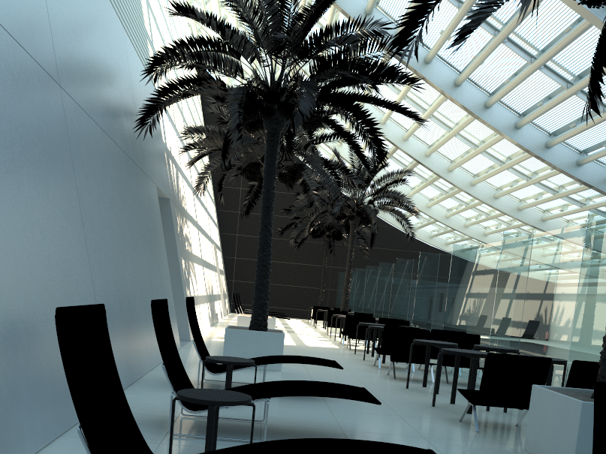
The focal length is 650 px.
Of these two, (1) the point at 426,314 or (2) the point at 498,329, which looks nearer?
(2) the point at 498,329

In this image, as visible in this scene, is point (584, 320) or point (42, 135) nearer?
point (42, 135)

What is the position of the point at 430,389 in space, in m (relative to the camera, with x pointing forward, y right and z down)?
(10.15, 2.03, 2.54)

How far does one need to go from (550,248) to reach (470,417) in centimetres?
375

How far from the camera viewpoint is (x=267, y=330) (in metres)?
11.6

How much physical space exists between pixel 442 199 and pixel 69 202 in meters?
22.7

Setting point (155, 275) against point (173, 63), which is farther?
point (155, 275)

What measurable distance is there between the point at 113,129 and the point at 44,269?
460 centimetres

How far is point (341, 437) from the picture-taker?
235 inches

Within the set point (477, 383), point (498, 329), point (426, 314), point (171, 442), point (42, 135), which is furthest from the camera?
point (426, 314)

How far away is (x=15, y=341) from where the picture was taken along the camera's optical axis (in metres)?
4.49

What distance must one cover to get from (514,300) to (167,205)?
8.03 metres

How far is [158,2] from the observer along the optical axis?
65.6ft

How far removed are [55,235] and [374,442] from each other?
362 cm

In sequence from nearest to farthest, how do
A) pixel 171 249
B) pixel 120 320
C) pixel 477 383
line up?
pixel 120 320
pixel 477 383
pixel 171 249

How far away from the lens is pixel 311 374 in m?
10.8

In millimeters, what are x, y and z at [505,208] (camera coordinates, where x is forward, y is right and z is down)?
(24127, 7154, -576)

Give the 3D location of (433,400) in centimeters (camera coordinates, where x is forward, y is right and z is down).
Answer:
(842, 173, 225)

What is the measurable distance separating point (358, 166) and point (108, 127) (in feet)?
50.4

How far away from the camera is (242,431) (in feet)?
19.0

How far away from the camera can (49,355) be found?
5141 mm

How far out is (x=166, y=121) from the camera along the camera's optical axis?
56.4 feet

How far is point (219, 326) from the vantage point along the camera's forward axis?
22241 mm
